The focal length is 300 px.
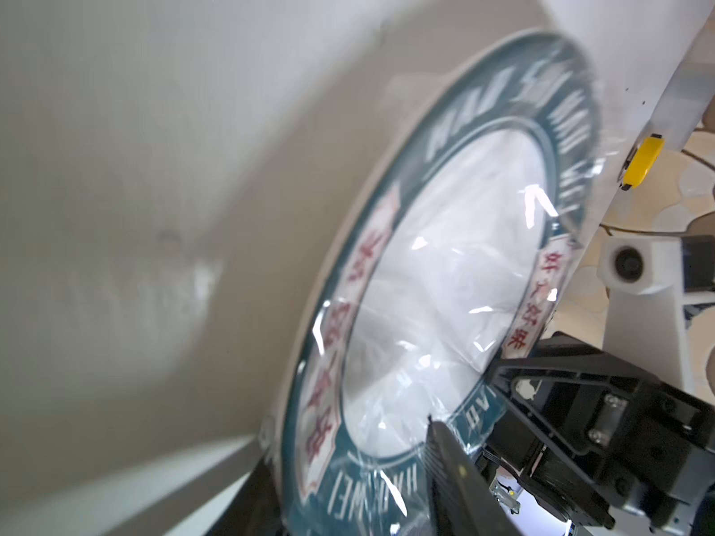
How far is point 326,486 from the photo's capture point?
0.103 metres

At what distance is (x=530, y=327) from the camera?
7.79 inches

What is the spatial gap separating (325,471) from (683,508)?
0.655ft

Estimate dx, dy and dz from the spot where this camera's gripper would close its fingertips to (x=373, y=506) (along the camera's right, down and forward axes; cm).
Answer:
(0.5, 4.8, 3.6)

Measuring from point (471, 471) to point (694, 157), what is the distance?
2.111 ft

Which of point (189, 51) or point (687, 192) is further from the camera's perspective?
point (687, 192)

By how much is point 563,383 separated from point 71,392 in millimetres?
224

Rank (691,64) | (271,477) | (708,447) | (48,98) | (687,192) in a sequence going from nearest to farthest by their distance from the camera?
(48,98) < (271,477) < (708,447) < (691,64) < (687,192)

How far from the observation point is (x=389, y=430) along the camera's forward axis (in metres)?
0.130

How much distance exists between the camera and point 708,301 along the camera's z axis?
181 mm

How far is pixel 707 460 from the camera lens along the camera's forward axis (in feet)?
0.515

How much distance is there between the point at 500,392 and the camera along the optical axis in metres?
0.190

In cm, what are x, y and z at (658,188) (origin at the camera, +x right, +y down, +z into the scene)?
(49.3, -12.2, 47.6)

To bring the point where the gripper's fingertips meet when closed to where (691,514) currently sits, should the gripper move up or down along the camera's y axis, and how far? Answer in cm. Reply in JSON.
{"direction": "down", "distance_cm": 7.5}

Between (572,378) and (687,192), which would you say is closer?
(572,378)

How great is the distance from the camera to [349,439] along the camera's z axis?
0.361 feet

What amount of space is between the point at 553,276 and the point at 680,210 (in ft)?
1.556

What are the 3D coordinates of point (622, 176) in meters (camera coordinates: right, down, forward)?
(0.376, -0.122, 0.414)

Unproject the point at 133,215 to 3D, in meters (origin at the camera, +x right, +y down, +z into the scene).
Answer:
(-0.030, -0.007, 0.041)

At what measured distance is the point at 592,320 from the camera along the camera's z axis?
1.905 ft

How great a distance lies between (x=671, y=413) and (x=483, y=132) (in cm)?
20.6

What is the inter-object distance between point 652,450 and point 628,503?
31 mm

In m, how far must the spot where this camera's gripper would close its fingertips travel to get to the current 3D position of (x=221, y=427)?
0.044

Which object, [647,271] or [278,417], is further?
[647,271]

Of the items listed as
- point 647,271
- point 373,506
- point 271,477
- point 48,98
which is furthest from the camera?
point 647,271

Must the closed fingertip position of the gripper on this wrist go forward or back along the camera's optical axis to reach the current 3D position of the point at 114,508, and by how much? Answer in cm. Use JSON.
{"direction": "back", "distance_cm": 3.2}

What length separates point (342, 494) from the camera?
0.112m
